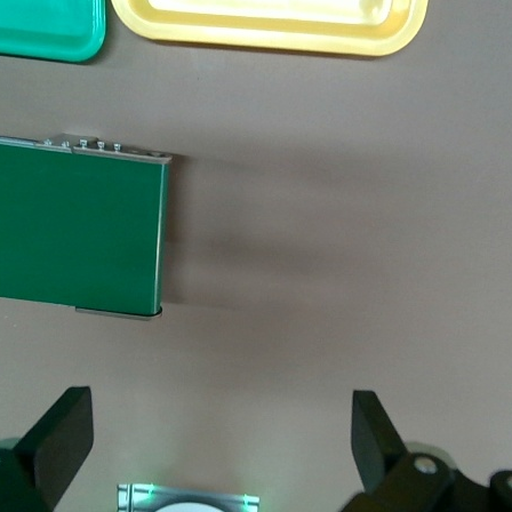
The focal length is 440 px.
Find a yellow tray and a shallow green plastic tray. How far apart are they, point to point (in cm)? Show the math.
Yellow tray: pixel (329, 8), depth ~ 39.1 cm
Shallow green plastic tray: pixel (30, 9), depth ~ 39.6 cm
Offset across the image ~ 27.0 cm
Depth offset = 39.6 - 39.1 = 0.5 cm
Total distance = sqrt(offset across the image**2 + depth offset**2) = sqrt(27.0**2 + 0.5**2) = 27.0 cm
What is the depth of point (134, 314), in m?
0.429
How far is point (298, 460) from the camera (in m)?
0.585
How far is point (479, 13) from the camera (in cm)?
39.0
